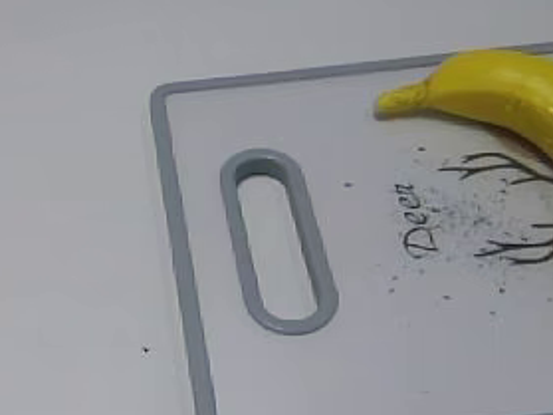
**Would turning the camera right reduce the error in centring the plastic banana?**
Yes.

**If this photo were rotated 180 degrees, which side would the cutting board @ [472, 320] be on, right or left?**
Left.

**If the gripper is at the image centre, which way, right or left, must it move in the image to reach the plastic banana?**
Right.

